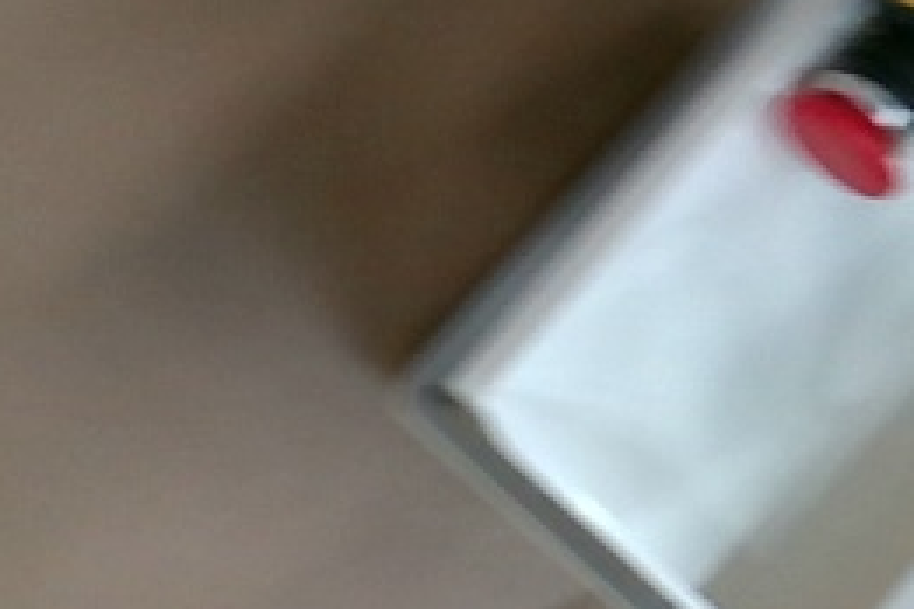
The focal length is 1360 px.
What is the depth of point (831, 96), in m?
0.366
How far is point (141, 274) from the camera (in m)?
0.442
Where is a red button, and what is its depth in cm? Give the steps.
Pixel: (828, 120)
Endpoints: (790, 95), (897, 180)
Apparent size = √((897 − 790)² + (180 − 95)²) = 137 px
Physical size ≈ 3.8 cm
Distance = focal length × physical size / apparent size = 1360 × 3.8 / 137 = 37.7 cm
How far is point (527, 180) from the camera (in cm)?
53.7
